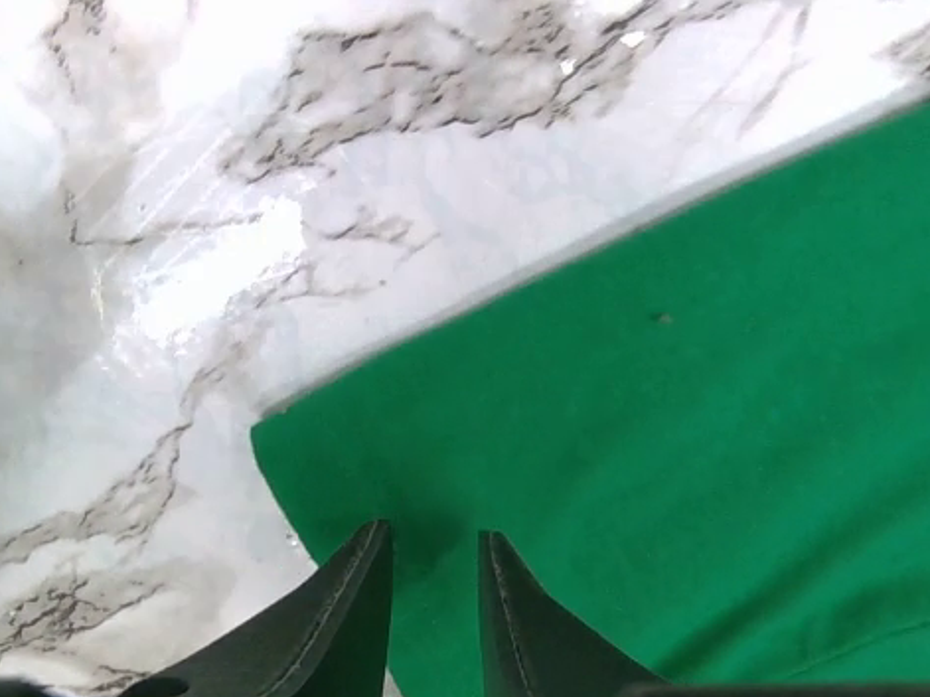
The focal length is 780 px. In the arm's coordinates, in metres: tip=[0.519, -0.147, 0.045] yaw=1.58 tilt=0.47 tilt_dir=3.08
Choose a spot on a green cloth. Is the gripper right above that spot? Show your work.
Green cloth: pixel (775, 433)
Where the gripper would land: (428, 504)
Gap right in the image ≈ 0.070 m
Gap up in the image ≈ 0.016 m
Image right, in the arm's axes = (cos(yaw), sin(yaw)) = (cos(1.58), sin(1.58)) = (-0.009, 1.000)
Image up, in the arm's axes = (-sin(yaw), cos(yaw)) = (-1.000, -0.009)
Move = gap right × image right + gap up × image up = 0.070 × (-0.009, 1.000) + 0.016 × (-1.000, -0.009) = (-0.017, 0.070) m
Target = tip + move = (0.519, -0.147) + (-0.017, 0.070) = (0.502, -0.077) m
Length of the move = √((-0.017)² + 0.070²) = 0.072 m
Lined up (within 0.02 m)? 0.072 ≥ 0.02, so no
